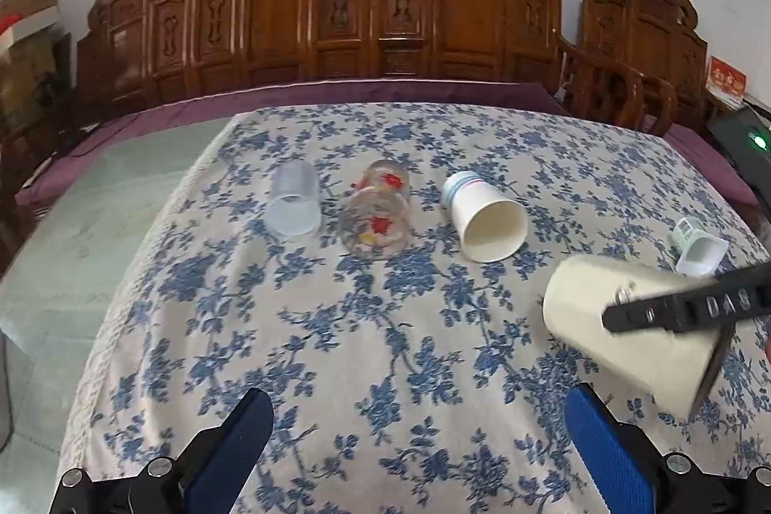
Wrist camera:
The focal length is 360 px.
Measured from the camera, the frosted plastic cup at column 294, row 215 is 35.1 centimeters away.
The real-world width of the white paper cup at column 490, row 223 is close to 6.1 centimeters.
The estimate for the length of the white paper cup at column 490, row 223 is 9.8 centimeters.
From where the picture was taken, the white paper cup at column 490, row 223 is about 33.3 centimeters away.
